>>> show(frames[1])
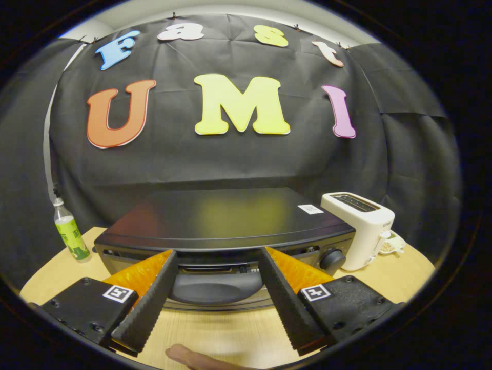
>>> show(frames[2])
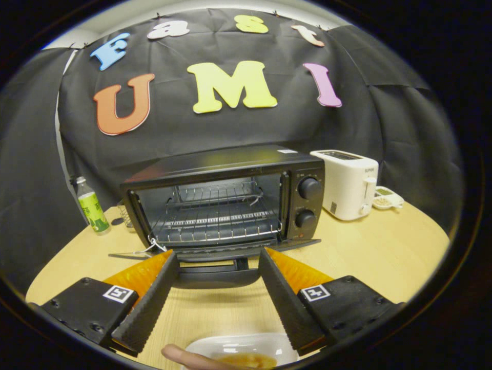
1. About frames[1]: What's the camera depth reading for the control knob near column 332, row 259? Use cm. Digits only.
17.3
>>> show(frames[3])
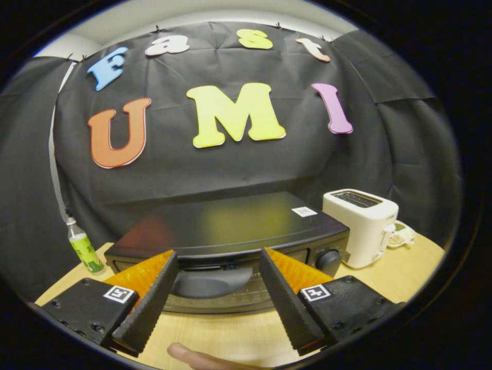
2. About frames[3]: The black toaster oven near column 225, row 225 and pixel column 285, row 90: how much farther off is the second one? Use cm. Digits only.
39.5
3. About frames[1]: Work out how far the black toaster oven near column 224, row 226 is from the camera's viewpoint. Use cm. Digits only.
19.1
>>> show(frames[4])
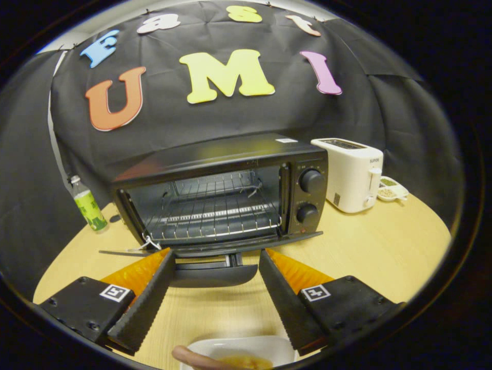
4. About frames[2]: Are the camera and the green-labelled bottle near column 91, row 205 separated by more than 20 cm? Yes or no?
Yes.
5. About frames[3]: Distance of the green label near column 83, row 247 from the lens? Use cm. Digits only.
24.9
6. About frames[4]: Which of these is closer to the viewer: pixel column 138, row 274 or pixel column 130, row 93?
pixel column 138, row 274
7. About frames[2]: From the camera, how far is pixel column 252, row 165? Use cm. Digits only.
23.0
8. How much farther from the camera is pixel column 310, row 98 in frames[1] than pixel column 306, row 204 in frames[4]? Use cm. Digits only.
36.6
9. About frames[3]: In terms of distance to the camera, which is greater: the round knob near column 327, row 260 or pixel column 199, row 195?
pixel column 199, row 195
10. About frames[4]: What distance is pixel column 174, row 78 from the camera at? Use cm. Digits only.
49.4
